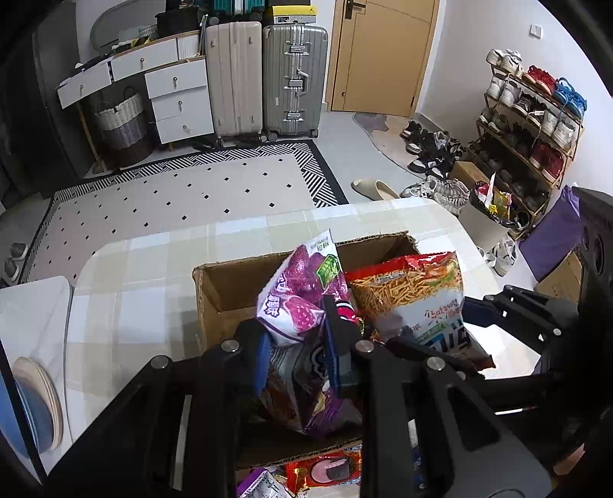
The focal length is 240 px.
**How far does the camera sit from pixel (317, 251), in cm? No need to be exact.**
14 cm.

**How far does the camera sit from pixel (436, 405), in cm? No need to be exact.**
4 cm.

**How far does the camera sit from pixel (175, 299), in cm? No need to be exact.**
27 cm.

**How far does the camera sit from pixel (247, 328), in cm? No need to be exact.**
9 cm.

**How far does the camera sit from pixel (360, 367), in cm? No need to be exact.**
7 cm.

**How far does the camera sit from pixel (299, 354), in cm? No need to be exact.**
10 cm.

